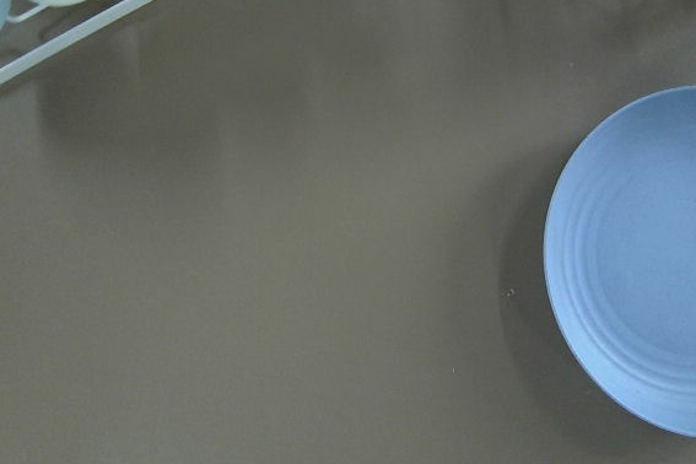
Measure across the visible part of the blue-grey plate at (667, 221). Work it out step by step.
Actual size ≈ 21.6 cm
Opposite edges: (664, 91), (664, 427)
Apparent size = 427 − 91 = 336 px
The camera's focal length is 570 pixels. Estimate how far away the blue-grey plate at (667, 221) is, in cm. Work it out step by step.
Distance = focal length × actual size ÷ apparent size = 570 × 21.6 ÷ 336 = 36.6 cm
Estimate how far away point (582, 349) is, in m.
0.37
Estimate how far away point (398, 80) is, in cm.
39.9
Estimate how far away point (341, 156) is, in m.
0.39
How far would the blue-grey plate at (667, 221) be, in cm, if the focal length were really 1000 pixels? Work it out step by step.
Distance = focal length × actual size ÷ apparent size = 1000 × 21.6 ÷ 336 = 64.3 cm
